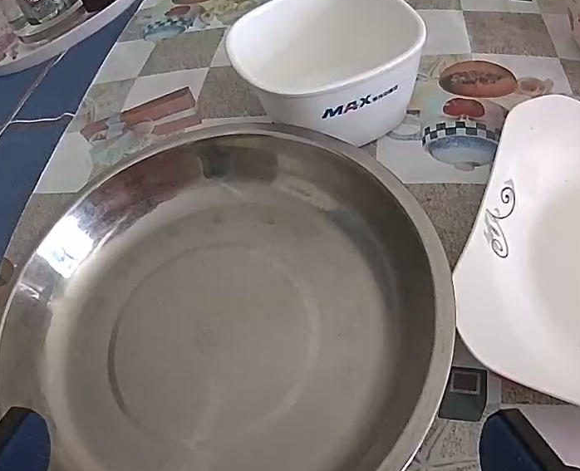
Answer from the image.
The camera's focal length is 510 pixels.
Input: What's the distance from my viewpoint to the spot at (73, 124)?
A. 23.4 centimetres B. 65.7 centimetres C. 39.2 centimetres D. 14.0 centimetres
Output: C
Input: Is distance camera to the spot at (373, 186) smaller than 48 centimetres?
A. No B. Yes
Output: B
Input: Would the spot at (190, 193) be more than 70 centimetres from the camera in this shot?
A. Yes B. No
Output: B
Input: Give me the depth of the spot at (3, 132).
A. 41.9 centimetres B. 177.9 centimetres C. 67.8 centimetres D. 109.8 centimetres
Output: A
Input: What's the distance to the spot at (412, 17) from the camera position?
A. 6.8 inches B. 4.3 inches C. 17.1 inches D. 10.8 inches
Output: D
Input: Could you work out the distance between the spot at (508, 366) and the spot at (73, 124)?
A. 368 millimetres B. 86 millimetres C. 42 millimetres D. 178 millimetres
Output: A
